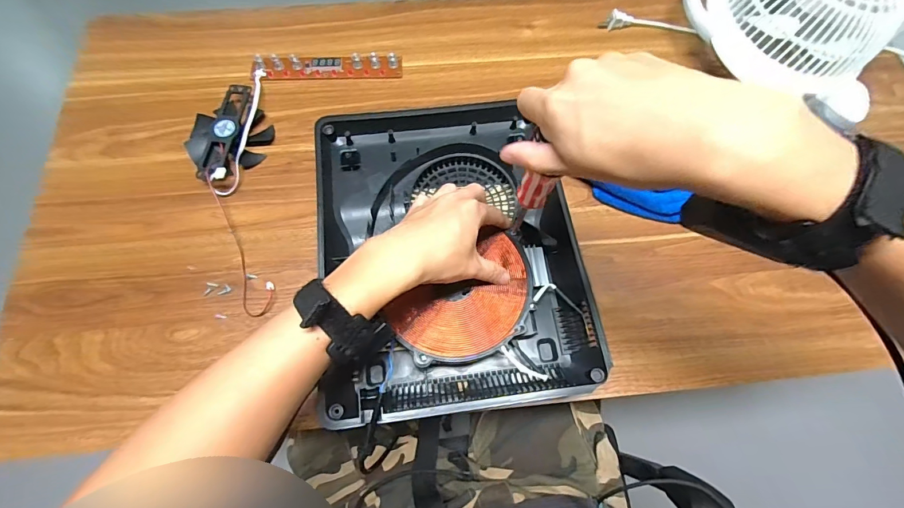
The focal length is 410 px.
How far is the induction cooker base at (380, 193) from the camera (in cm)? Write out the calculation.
Edges: (463, 105), (463, 412)
Actual size: about 34.0 cm
Size in the image = 412 - 105 = 307 px
Depth = focal length * actual size / size in the image = 410 * 34.0 / 307 = 45.4 cm
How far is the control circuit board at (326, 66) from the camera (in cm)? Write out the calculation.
Edges: (252, 67), (401, 65)
Actual size: about 20.9 cm
Size in the image = sqrt((401 - 252)^2 + (67 - 65)^2) = 149 px
Depth = focal length * actual size / size in the image = 410 * 20.9 / 149 = 57.5 cm
